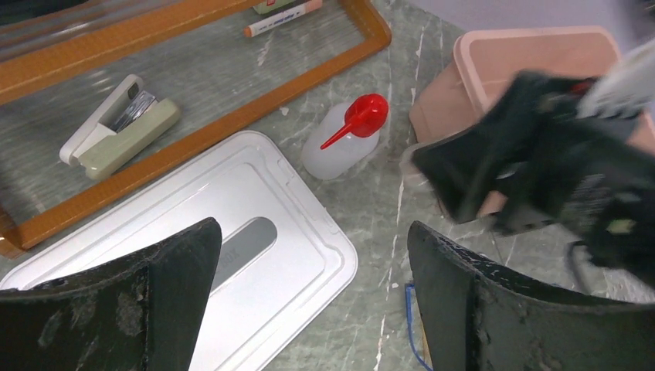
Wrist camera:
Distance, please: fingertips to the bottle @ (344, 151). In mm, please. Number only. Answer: 189
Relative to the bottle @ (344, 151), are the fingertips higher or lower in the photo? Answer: lower
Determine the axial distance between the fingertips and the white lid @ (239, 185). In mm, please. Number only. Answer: 151
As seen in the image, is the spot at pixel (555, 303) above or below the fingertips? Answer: below
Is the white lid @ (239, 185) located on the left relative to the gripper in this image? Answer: yes
